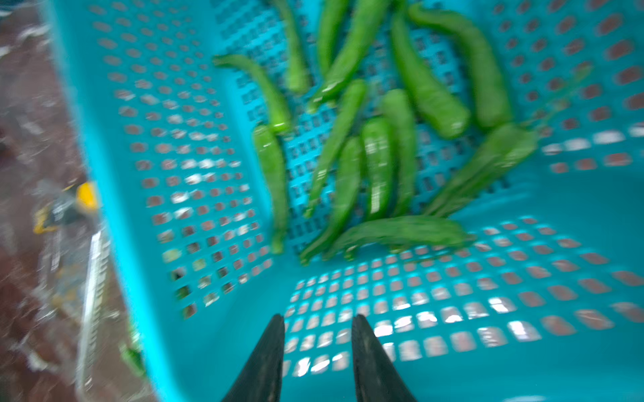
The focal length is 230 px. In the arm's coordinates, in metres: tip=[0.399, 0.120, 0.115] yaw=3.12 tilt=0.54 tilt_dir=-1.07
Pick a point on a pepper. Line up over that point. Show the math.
Pepper: pixel (350, 163)
Where the gripper would land: (346, 273)
Gap right in the picture ≈ 0.001 m
Gap up in the picture ≈ 0.073 m
Picture right, in the arm's axes = (cos(yaw), sin(yaw)) = (cos(3.12), sin(3.12)) = (-1.000, 0.022)
Picture up, in the arm's axes = (-sin(yaw), cos(yaw)) = (-0.022, -1.000)
Move = gap right × picture right + gap up × picture up = 0.001 × (-1.000, 0.022) + 0.073 × (-0.022, -1.000) = (-0.003, -0.073) m
Goal = tip + move = (0.399, 0.120) + (-0.003, -0.073) = (0.396, 0.047) m
Distance to move = √((-0.003)² + (-0.073)²) = 0.073 m
Already lined up (within 0.02 m)? 0.073 ≥ 0.02, so no
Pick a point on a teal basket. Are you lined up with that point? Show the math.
Teal basket: pixel (513, 320)
Where the gripper would land: (346, 273)
Gap right in the picture ≈ 0.078 m
Gap up in the picture ≈ 0.003 m
Picture right, in the arm's axes = (cos(yaw), sin(yaw)) = (cos(3.12), sin(3.12)) = (-1.000, 0.022)
Picture up, in the arm's axes = (-sin(yaw), cos(yaw)) = (-0.022, -1.000)
Move = gap right × picture right + gap up × picture up = 0.078 × (-1.000, 0.022) + 0.003 × (-0.022, -1.000) = (-0.078, -0.001) m
Goal = tip + move = (0.399, 0.120) + (-0.078, -0.001) = (0.321, 0.119) m
Distance to move = √((-0.078)² + (-0.001)²) = 0.078 m
Lined up (within 0.02 m)? 0.078 ≥ 0.02, so no
